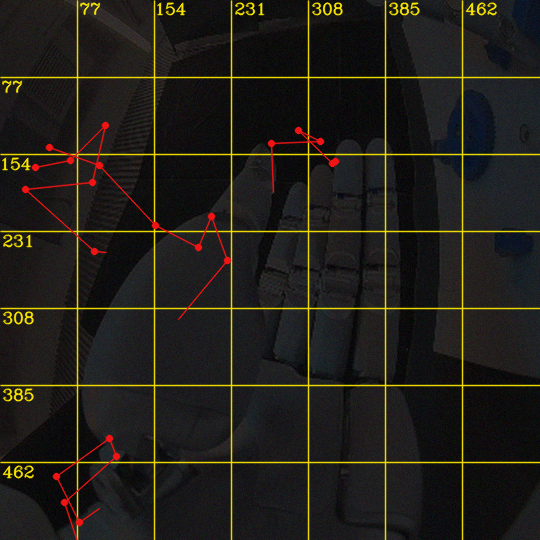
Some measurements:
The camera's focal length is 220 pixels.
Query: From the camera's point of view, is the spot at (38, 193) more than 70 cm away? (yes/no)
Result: Yes.
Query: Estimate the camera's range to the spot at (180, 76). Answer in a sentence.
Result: The spot at (180, 76) sits about 99.9 cm away.
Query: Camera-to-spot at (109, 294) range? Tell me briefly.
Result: Roughly 89.6 cm from the viewpoint.
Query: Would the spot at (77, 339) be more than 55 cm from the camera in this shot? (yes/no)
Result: Yes.
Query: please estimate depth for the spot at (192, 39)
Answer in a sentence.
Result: It's 92.6 cm away.
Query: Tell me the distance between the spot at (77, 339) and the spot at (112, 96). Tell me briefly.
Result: Straight line: 174.8 cm.
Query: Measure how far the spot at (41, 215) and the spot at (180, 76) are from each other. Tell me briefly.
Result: 168.1 cm
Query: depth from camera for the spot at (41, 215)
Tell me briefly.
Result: Looks like 118.8 cm.
